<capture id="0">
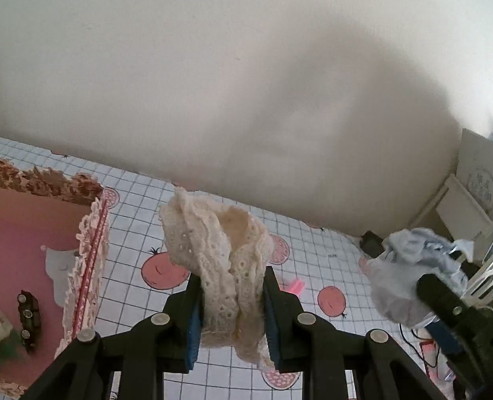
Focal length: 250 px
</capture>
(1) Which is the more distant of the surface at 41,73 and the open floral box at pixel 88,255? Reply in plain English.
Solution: The surface at 41,73 is further away.
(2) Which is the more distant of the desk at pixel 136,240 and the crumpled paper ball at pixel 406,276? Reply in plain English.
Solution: The desk is further.
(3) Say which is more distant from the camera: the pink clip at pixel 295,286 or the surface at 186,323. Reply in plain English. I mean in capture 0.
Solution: The pink clip at pixel 295,286 is deeper.
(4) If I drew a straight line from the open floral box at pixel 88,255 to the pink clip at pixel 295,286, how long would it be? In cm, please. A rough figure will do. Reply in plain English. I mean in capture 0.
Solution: Around 30 centimetres, point to point.
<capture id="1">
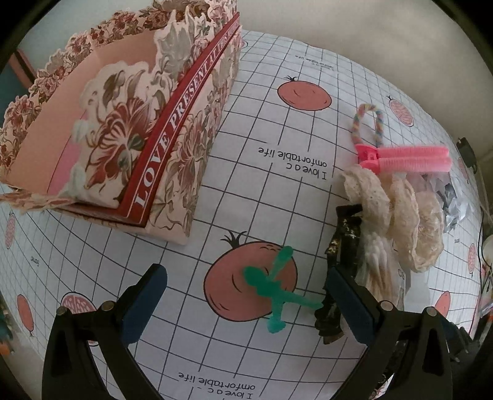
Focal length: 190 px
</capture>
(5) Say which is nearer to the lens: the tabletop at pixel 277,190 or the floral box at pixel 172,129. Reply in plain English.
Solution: That would be the floral box.
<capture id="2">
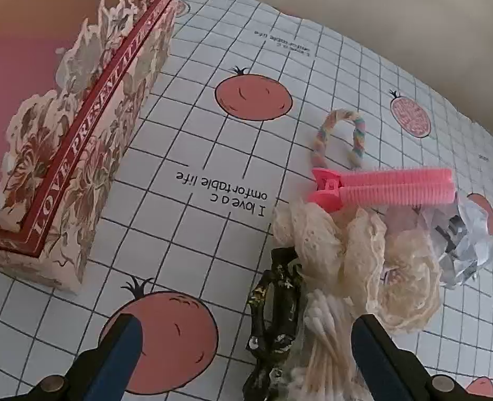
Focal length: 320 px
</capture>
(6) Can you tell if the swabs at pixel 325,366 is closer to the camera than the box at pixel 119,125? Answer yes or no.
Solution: yes
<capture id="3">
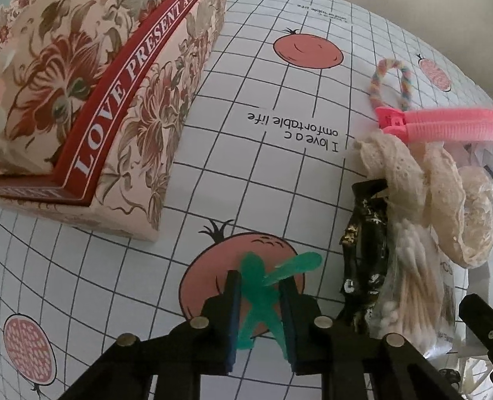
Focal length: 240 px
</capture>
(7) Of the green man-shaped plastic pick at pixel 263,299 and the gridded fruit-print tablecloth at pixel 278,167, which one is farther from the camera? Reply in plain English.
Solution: The gridded fruit-print tablecloth.
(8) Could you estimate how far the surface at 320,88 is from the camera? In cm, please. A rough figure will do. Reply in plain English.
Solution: Estimated at 18 centimetres.
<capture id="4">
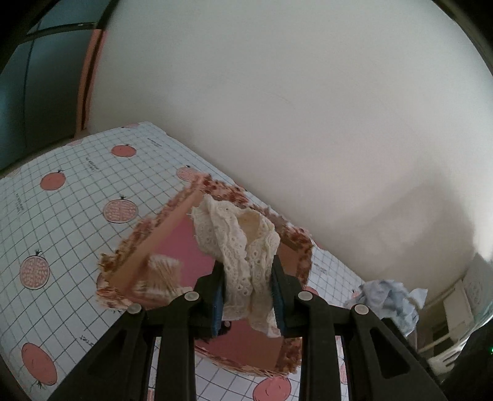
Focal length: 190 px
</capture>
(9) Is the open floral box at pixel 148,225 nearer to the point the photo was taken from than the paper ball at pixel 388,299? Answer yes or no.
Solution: no
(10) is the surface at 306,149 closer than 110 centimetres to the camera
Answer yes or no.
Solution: yes
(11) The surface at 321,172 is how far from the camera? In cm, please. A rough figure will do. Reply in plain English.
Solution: Somewhere near 48 centimetres.
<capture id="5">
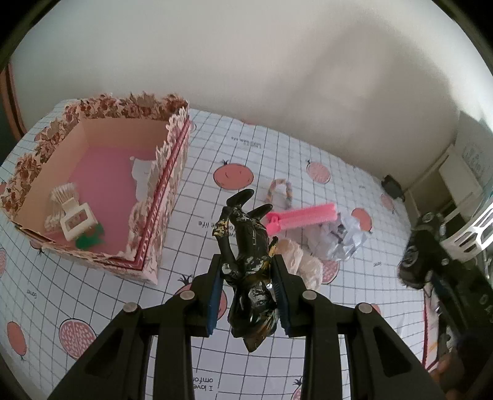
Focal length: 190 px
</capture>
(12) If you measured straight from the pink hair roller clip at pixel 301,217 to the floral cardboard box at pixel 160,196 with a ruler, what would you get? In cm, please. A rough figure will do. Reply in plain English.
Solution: 18 centimetres
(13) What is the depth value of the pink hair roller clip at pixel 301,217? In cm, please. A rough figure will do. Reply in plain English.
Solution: That's 25 centimetres.
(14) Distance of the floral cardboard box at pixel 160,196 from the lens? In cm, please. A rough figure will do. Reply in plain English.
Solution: 18 centimetres.
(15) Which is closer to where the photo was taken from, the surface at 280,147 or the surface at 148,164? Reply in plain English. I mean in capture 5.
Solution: That's the surface at 148,164.
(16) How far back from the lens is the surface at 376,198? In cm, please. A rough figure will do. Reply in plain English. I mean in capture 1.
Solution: Close to 10 centimetres.
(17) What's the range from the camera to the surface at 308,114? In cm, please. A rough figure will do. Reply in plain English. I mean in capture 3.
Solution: It's 17 centimetres away.
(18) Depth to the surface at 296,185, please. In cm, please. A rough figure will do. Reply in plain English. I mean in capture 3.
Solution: That's 15 centimetres.
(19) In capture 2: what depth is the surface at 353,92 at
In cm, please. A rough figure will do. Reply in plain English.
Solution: 33 centimetres.
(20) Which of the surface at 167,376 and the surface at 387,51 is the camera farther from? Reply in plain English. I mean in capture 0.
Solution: Farther: the surface at 387,51
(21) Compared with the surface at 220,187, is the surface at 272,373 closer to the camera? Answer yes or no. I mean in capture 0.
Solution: yes
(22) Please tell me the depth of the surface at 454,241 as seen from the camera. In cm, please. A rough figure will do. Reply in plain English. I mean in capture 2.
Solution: The depth is 20 centimetres.
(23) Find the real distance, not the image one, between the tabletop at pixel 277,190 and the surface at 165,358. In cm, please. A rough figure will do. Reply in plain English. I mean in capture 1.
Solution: Approximately 18 centimetres.
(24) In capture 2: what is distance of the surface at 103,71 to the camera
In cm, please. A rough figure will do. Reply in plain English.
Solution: 14 centimetres.
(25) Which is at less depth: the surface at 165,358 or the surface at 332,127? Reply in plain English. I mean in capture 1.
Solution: The surface at 165,358 is closer.
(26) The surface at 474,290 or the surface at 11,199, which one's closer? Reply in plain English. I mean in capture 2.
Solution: the surface at 11,199
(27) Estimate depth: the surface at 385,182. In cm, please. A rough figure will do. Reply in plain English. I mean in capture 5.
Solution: 45 centimetres from the camera.
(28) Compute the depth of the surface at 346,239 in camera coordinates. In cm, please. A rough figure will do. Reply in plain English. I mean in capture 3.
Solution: Depth: 11 centimetres.
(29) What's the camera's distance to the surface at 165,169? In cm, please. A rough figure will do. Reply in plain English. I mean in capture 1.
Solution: Its depth is about 8 centimetres.
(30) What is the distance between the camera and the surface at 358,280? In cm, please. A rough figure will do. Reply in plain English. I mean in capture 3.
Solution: The depth is 10 centimetres.
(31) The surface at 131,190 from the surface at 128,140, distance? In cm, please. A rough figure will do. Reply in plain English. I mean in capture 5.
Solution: That's roughly 10 centimetres.
